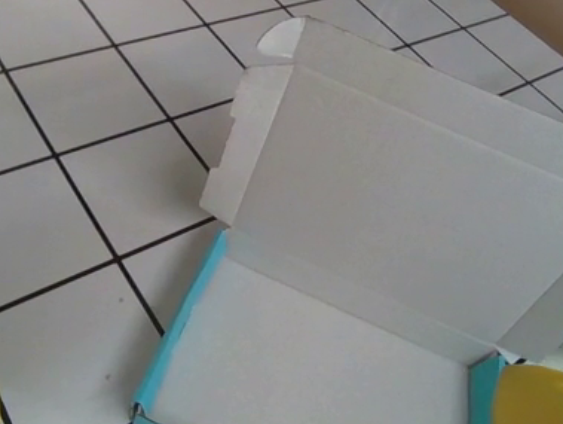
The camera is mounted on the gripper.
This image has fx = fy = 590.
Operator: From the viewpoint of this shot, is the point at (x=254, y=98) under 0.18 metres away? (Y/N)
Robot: N
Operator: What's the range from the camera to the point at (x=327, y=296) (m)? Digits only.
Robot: 0.41
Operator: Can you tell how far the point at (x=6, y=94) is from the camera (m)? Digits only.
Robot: 0.45
